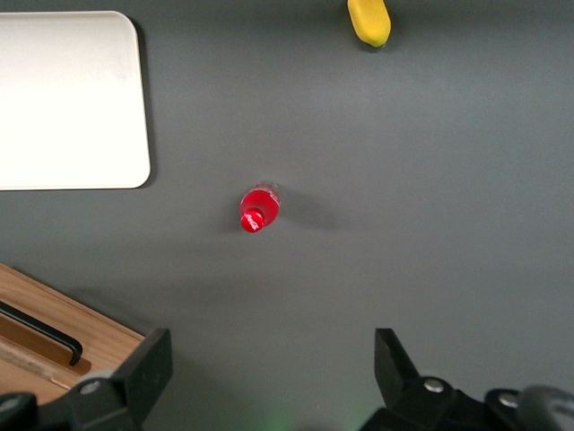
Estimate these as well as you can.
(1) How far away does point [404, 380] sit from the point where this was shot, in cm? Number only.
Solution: 10.4
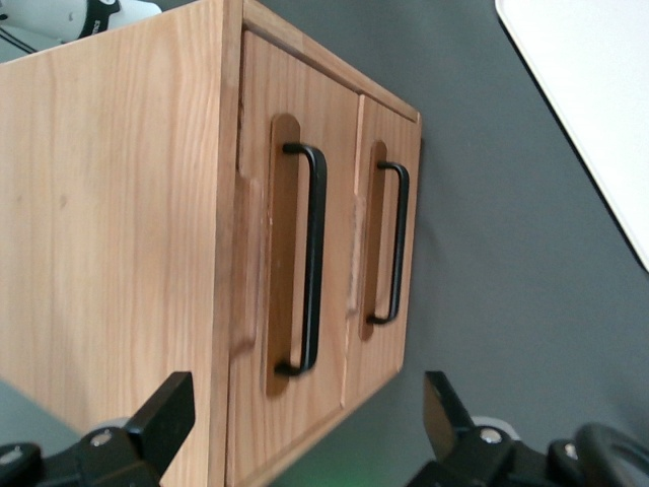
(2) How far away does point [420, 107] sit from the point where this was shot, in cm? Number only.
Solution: 50.7
